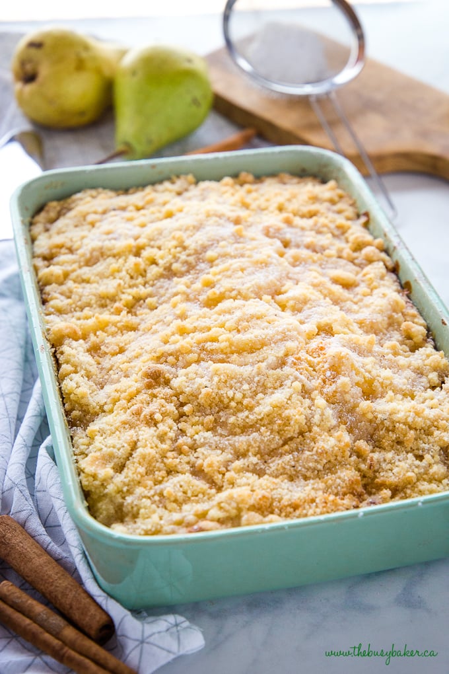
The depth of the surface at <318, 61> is 81.3 centimetres.
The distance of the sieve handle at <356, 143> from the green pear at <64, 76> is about 22.7 centimetres.
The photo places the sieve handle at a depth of 77.5 centimetres.
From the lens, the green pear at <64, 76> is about 77.6 centimetres away.
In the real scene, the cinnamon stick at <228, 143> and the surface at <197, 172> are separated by 10.5 centimetres, point to point.
